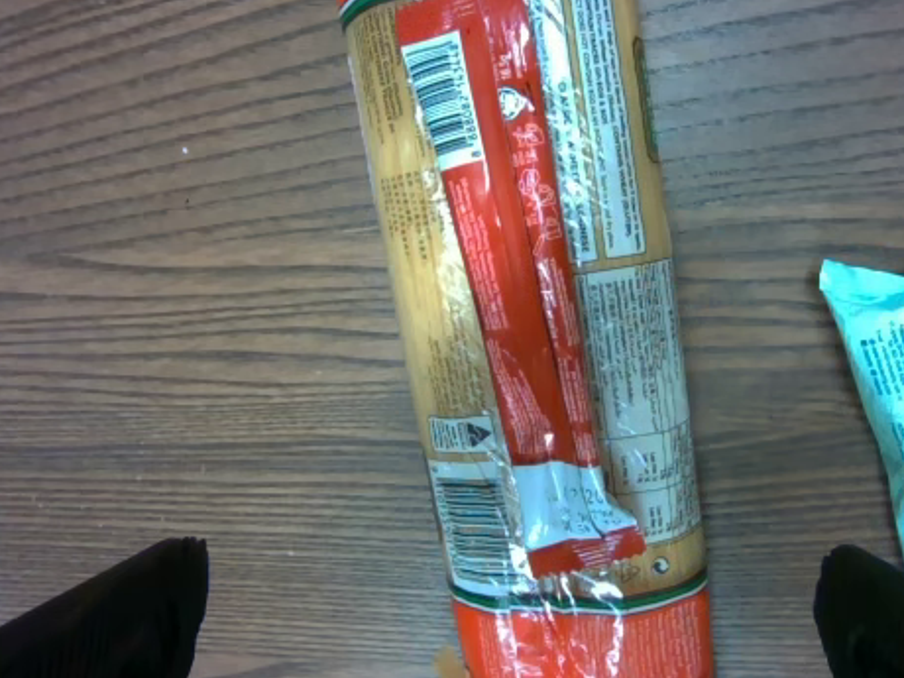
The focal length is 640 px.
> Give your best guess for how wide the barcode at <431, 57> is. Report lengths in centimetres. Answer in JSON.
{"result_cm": 1.4}
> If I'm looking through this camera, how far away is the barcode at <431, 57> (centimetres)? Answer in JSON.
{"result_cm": 16.1}
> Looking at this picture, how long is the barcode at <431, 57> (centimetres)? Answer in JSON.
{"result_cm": 3.2}
